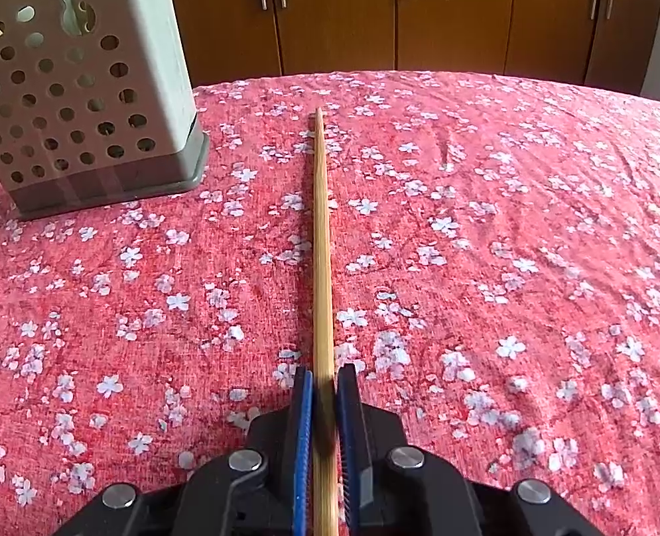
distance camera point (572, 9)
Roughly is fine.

That's 42 inches.

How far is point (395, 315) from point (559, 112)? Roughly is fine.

About 9 inches, straight-line.

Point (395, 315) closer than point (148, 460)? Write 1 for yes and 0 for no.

0

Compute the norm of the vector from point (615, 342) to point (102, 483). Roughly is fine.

Best guess: 8 inches.

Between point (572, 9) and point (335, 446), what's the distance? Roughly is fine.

Roughly 64 inches.

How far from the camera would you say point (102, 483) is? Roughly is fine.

It's 4 inches away.

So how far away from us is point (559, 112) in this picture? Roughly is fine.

Maybe 10 inches.

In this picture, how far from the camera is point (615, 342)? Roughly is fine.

Maybe 5 inches.

